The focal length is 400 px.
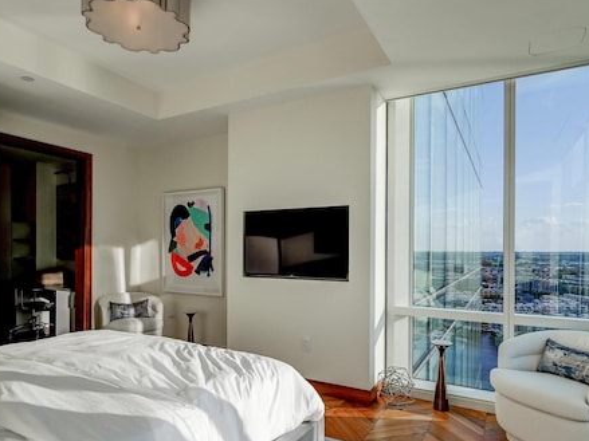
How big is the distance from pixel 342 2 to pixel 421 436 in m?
3.00

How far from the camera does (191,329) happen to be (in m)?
4.34

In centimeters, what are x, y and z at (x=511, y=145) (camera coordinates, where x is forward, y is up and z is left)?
(331, 59, -174)

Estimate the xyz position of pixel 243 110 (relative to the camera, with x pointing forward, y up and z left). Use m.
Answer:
(3.95, 1.05, 0.50)

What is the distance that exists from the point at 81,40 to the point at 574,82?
12.5 ft

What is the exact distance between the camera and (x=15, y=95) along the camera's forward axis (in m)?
3.46

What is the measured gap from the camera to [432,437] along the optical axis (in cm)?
265

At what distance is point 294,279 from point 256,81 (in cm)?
180

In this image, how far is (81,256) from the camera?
440 cm

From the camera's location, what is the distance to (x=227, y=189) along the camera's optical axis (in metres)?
4.24

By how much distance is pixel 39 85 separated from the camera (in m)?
3.26

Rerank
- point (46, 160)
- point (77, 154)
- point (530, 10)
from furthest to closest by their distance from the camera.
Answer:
point (46, 160), point (77, 154), point (530, 10)

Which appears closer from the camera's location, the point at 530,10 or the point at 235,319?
the point at 530,10

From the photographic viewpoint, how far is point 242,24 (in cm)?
304

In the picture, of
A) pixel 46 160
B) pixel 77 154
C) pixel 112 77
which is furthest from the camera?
pixel 46 160

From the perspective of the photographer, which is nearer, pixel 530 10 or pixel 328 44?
pixel 530 10

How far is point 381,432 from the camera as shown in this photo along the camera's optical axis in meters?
2.72

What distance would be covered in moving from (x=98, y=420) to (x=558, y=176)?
135 inches

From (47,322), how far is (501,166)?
17.9ft

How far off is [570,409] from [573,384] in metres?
0.35

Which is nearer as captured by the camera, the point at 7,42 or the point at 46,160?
the point at 7,42

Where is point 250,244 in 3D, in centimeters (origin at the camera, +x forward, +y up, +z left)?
(388, -25, 44)

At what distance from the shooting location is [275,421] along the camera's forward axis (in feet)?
6.07
